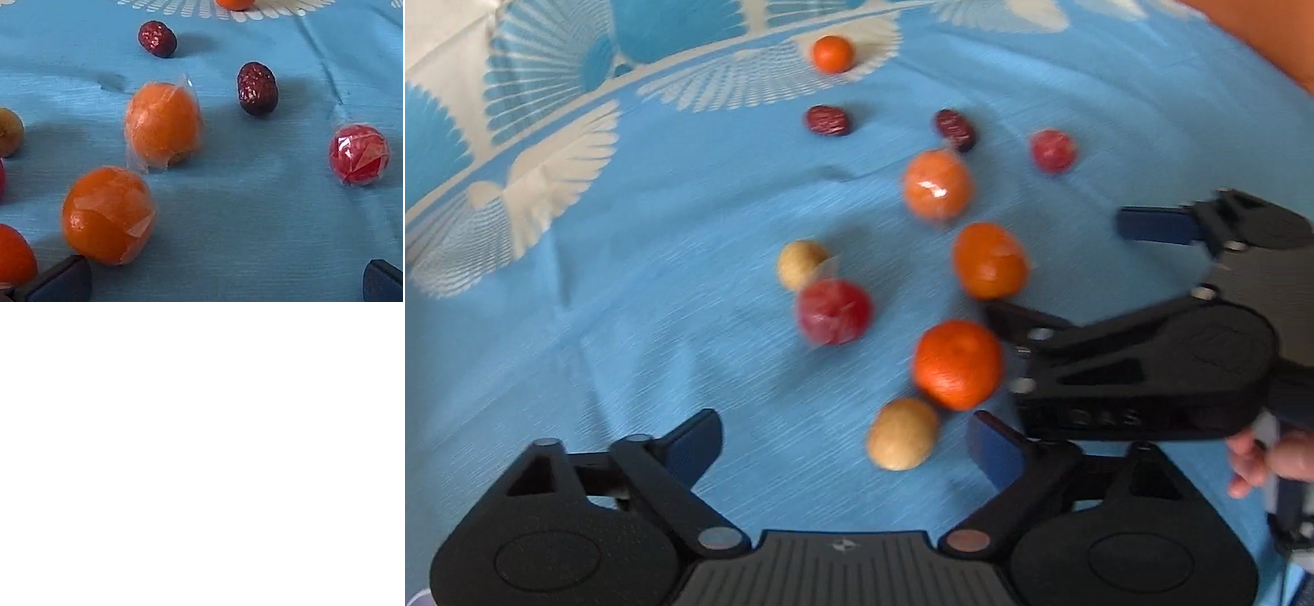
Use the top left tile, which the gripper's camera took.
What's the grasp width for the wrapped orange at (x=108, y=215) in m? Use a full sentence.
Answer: From the image, the width of the wrapped orange at (x=108, y=215) is estimated at 0.033 m.
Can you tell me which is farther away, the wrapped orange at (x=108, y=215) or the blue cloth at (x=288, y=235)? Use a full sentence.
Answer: Of the wrapped orange at (x=108, y=215) and the blue cloth at (x=288, y=235), the one with the larger depth is the blue cloth.
